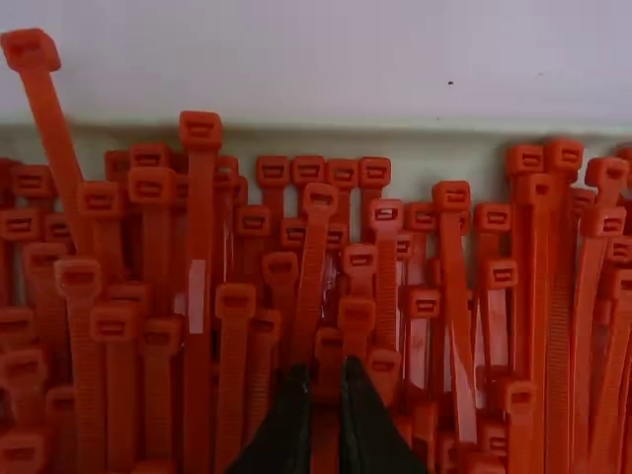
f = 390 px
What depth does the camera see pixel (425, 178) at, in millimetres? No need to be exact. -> 112 mm
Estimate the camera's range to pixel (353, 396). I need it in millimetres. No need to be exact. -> 73 mm
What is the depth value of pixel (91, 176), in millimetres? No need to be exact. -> 99 mm
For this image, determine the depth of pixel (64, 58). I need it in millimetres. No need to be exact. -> 104 mm
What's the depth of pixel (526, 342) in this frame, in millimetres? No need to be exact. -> 106 mm
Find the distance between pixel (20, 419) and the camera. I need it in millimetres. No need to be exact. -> 87 mm
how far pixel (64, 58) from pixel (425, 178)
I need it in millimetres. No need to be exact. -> 105 mm
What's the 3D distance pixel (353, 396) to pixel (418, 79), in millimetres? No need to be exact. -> 94 mm
